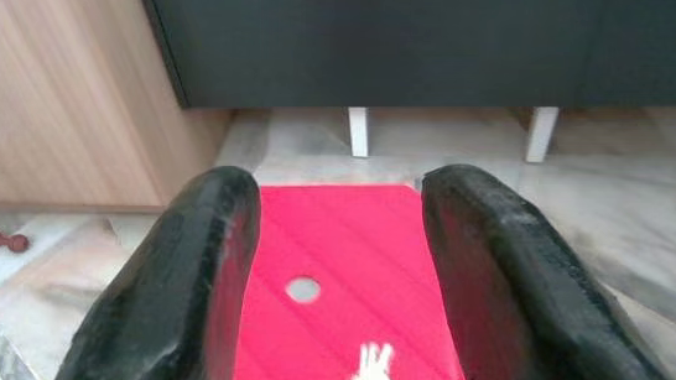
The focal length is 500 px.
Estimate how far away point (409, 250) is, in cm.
45.8
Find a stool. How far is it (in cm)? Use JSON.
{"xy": [322, 229], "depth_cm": 48.9}
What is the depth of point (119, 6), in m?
0.845
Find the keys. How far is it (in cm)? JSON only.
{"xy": [370, 375], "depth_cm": 37.1}
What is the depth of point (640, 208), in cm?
102.3
